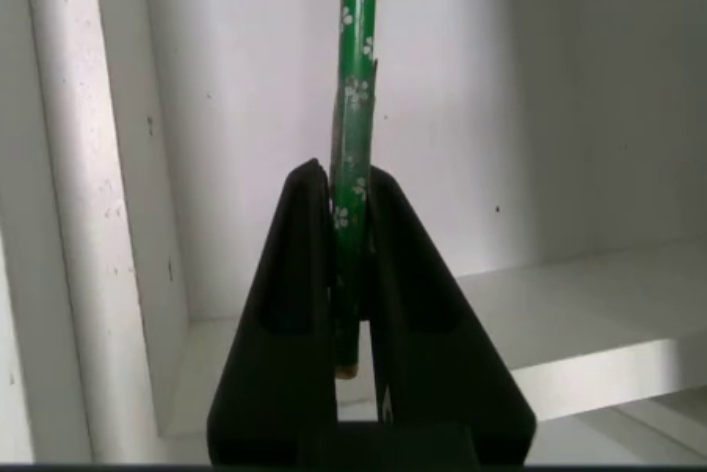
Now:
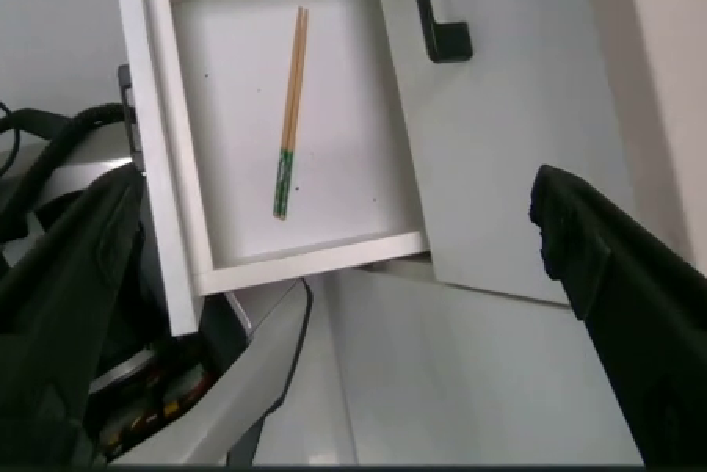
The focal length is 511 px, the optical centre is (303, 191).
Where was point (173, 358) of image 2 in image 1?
hidden
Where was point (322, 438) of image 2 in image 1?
out of view
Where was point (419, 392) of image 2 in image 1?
out of view
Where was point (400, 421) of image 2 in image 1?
out of view
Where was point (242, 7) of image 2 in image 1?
out of view
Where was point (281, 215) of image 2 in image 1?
hidden
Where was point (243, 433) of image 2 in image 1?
out of view
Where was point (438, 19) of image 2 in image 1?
out of view
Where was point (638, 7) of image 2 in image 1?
out of view
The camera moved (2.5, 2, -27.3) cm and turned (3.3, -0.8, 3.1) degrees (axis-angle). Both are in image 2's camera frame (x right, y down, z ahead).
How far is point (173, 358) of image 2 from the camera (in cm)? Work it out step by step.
Same point in image 1: hidden, so can't triangulate
Depth ≈ 73.1 cm
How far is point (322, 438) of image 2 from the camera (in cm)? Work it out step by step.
Same point in image 1: out of view, so can't triangulate
Depth ≈ 84.0 cm
